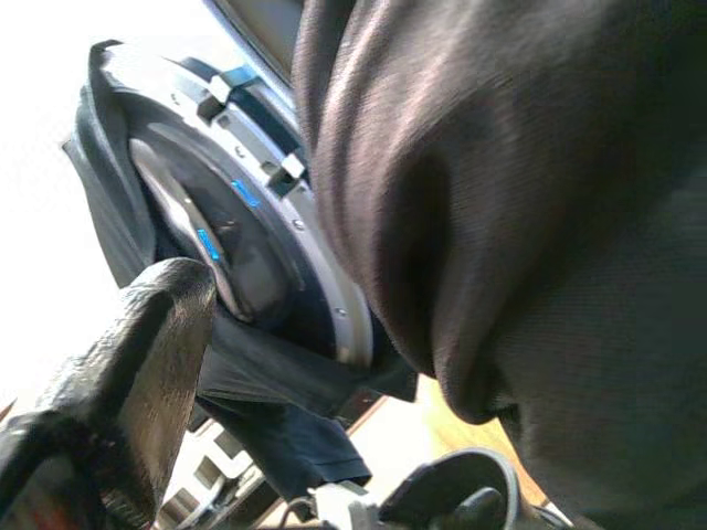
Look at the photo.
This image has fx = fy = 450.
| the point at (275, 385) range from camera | 0.392 m |
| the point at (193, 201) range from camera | 0.374 m |
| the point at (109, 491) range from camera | 0.061 m |
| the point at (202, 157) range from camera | 0.370 m |
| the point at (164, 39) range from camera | 0.354 m |
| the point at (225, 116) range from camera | 0.337 m |
